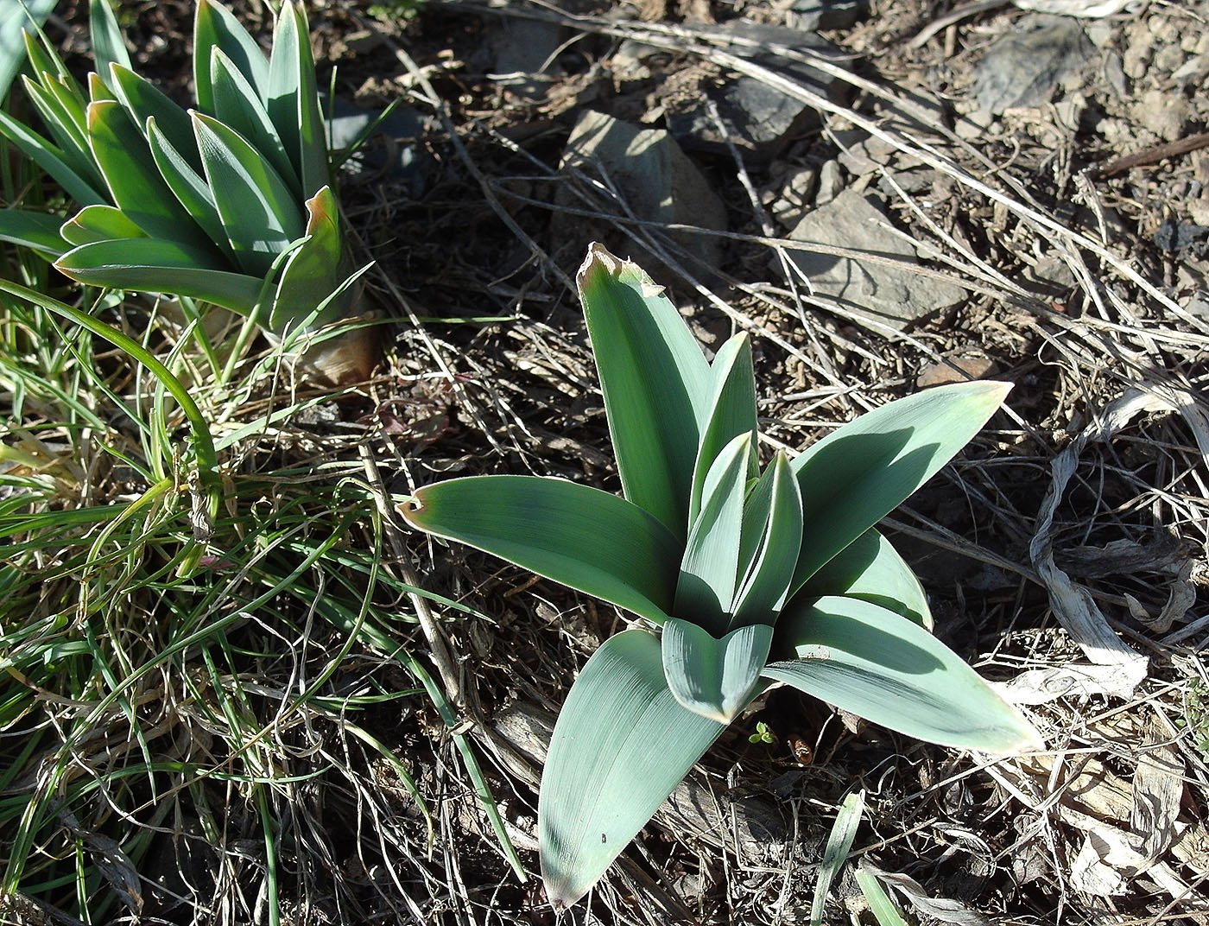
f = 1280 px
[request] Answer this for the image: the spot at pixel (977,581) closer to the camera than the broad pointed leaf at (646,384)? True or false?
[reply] false
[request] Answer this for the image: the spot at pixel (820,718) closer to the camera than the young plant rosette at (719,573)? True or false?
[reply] false
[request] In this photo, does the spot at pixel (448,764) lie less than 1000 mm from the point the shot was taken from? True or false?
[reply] true
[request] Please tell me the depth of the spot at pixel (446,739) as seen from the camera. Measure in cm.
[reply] 51.0 cm
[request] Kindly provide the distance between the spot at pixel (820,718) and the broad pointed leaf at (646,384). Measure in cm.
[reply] 16.1 cm
